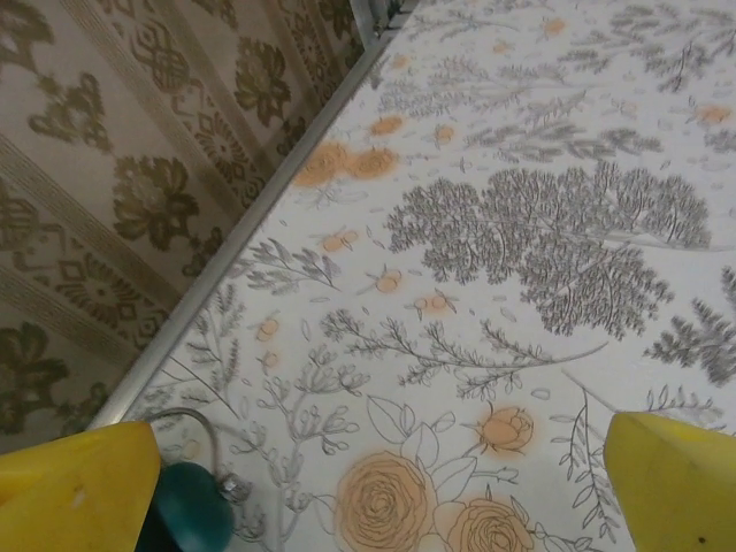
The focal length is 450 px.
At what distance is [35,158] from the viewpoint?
0.808 feet

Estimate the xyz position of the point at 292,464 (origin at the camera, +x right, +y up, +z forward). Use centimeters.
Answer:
(-3.4, -8.1, 19.3)

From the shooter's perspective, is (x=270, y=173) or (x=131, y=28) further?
(x=270, y=173)

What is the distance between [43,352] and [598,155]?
0.344 m

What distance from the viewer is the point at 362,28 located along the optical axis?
476 mm

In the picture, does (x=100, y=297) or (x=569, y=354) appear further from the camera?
(x=100, y=297)

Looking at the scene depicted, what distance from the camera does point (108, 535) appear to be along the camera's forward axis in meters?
0.077

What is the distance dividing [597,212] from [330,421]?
0.542 ft

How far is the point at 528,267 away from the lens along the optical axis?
217 mm

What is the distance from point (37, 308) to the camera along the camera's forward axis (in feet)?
0.858

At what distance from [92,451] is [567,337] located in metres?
0.175

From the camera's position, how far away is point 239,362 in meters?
0.233

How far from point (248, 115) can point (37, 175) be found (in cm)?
16.9

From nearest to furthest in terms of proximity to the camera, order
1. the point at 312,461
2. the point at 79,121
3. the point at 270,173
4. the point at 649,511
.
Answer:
1. the point at 649,511
2. the point at 312,461
3. the point at 79,121
4. the point at 270,173

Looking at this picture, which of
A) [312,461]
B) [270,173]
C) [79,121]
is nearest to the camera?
[312,461]

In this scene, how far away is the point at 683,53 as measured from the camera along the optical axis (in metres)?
0.274

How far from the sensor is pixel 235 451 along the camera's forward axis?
0.670 feet

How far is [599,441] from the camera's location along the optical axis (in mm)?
164

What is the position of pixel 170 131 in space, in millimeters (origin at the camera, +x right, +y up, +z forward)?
(-142, 102, 314)

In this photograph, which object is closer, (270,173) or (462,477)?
(462,477)

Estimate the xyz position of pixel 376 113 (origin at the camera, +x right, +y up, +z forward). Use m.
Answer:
(0.003, 0.121, 0.331)

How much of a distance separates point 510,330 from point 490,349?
0.012 metres

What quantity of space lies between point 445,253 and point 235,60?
244mm
